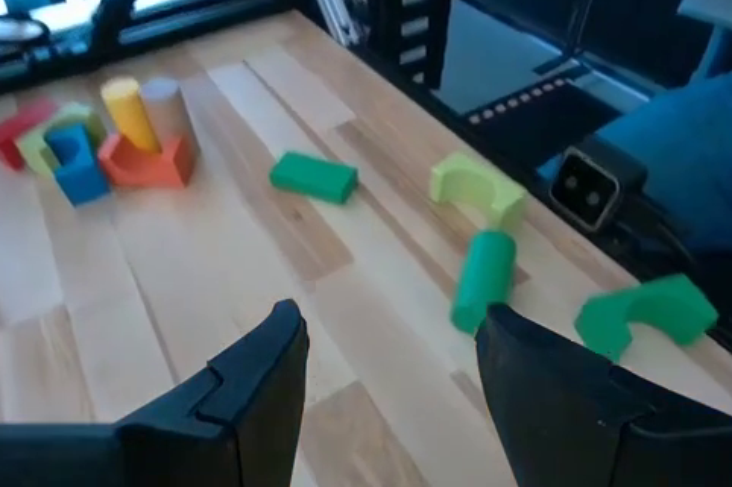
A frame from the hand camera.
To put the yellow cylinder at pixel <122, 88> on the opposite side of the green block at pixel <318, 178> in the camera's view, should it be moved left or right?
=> Right
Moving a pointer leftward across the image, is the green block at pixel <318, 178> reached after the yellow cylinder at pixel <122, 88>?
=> No
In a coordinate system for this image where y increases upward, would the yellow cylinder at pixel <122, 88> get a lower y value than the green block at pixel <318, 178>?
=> No
